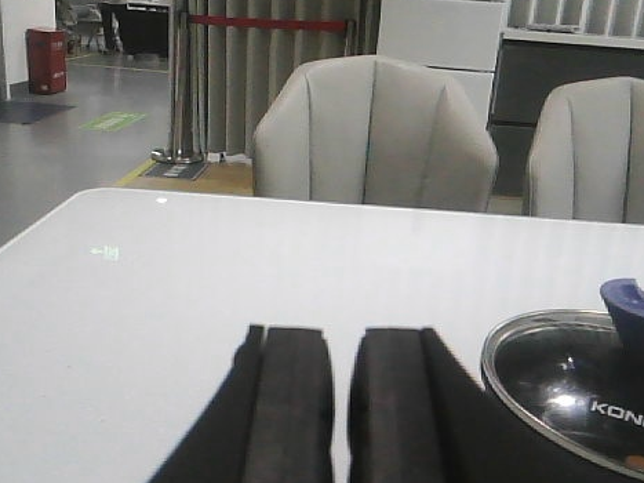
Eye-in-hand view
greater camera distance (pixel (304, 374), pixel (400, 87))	Pixel (400, 87).
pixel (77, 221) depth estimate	79.3 centimeters.
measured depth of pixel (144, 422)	45.1 centimeters.
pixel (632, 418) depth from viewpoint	31.5 centimeters.
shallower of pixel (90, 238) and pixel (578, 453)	Pixel (578, 453).
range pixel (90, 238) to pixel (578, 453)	58.1 centimeters.
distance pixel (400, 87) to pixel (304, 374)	133.9 centimeters.
